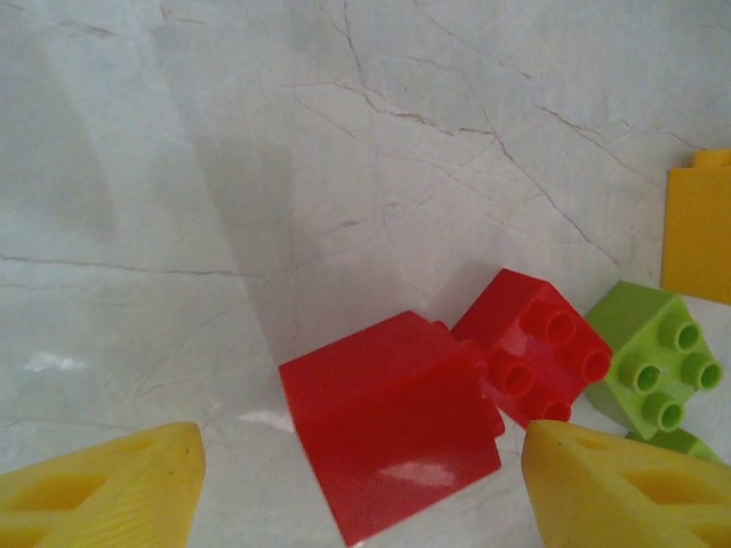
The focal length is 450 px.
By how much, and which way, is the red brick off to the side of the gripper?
right by 5 mm
